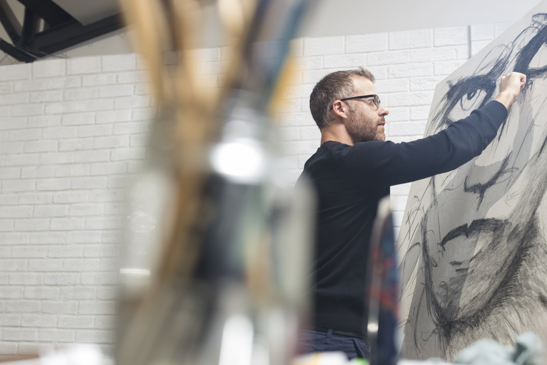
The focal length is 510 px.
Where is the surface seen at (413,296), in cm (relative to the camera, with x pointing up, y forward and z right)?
(-39, 174, 48)

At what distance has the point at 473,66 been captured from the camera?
1945mm

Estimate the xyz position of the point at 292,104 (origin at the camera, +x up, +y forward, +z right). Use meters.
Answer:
(0.43, 2.89, 0.11)

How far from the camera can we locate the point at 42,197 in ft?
10.5

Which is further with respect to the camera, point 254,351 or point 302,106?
point 302,106

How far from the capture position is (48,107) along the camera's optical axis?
132 inches

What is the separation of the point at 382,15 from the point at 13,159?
257 cm

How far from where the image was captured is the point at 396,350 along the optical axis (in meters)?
0.56

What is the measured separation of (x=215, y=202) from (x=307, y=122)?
2533 millimetres

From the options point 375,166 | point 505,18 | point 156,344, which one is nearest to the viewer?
point 156,344

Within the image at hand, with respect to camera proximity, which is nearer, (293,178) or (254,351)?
(254,351)

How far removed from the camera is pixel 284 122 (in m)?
2.79

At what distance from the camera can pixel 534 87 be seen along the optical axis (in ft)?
4.71

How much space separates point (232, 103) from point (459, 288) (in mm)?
1286

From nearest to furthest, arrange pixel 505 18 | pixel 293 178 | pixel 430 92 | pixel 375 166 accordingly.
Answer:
1. pixel 375 166
2. pixel 293 178
3. pixel 430 92
4. pixel 505 18

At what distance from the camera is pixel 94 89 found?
3289 millimetres

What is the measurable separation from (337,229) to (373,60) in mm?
1599

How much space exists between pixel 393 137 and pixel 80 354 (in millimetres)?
2319

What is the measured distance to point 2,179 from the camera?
3.31 meters

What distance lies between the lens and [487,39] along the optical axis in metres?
2.67

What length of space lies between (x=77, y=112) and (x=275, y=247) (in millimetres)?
3219

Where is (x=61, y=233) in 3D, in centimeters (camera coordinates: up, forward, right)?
(-30, 311, -125)

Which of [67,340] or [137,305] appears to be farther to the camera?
[67,340]
